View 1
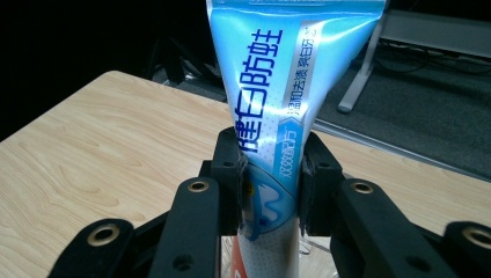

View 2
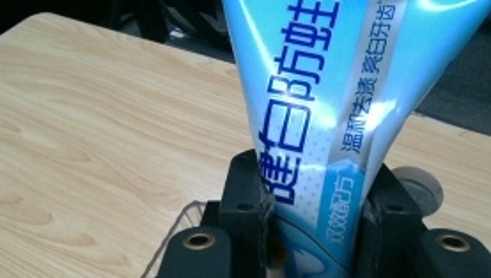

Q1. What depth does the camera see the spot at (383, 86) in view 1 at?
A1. About 141.7 centimetres.

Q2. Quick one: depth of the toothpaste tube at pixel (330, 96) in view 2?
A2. About 7.8 centimetres.

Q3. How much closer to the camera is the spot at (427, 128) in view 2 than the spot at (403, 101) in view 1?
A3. 98.6 centimetres.

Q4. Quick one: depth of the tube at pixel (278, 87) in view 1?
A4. About 8.4 centimetres.

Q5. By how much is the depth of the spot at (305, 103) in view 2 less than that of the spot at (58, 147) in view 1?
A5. 33.9 centimetres.

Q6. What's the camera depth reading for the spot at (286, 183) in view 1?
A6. About 8.6 centimetres.

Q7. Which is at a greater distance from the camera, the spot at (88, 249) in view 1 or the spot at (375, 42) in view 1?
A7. The spot at (375, 42) in view 1.

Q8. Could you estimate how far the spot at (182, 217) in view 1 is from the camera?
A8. About 6.0 centimetres.

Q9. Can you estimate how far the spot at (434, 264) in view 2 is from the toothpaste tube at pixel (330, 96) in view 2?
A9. About 3.7 centimetres.

